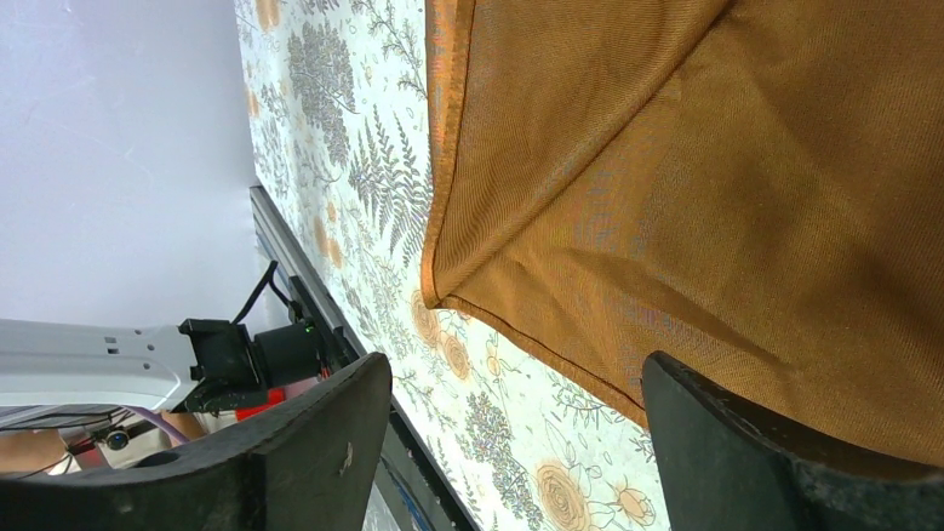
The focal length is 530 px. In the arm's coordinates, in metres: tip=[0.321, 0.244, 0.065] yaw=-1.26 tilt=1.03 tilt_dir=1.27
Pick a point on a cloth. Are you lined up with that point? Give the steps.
Cloth: pixel (730, 176)
Spot straight below the gripper: (651, 314)
Error right in the image: about 0.024 m
Error up in the image: about 0.049 m
Image right, in the arm's axes = (cos(yaw), sin(yaw)) = (cos(-1.26), sin(-1.26)) = (0.306, -0.952)
Image up, in the arm's axes = (-sin(yaw), cos(yaw)) = (0.952, 0.306)
Move = error right * image right + error up * image up = 0.024 * (0.306, -0.952) + 0.049 * (0.952, 0.306) = (0.054, -0.008) m
Goal = tip + move = (0.321, 0.244) + (0.054, -0.008) = (0.375, 0.236) m
Distance to move = sqrt(0.054^2 + (-0.008)^2) = 0.055 m
Lined up (within 0.02 m)? 0.055 >= 0.02, so no
